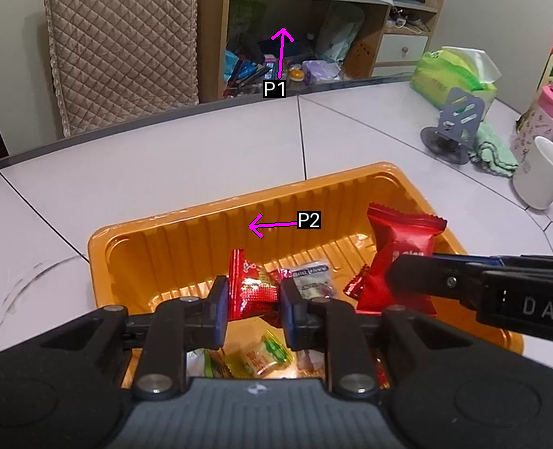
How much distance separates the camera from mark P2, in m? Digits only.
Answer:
0.272
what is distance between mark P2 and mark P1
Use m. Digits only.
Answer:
1.243
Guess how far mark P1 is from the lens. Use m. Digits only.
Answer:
1.236
